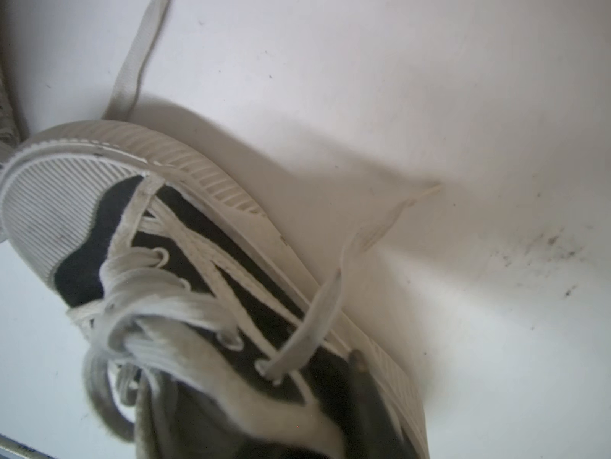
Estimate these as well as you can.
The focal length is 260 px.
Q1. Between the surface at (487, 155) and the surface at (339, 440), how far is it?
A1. 128 mm

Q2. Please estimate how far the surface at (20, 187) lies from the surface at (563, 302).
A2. 276 mm

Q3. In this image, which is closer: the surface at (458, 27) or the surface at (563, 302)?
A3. the surface at (458, 27)

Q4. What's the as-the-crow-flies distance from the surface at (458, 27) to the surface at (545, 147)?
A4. 67 mm

